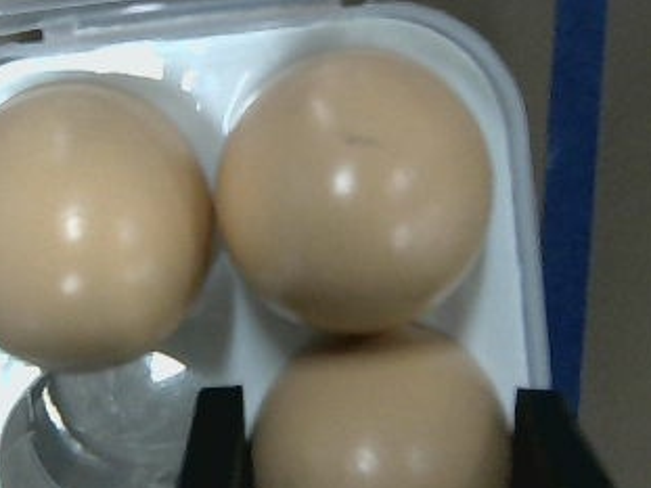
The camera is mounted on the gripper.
If I add a logo on one half, which half keeps it off the part of the small white egg tray at 201,70, right or left? right
Using column numbers that increase to the right, is the column of the tan egg at 354,174 the smaller number compared with the brown egg at 76,214? no
Turn this photo 90° to the right: does the brown egg at 76,214 end up below or above the tan egg at 354,174? above
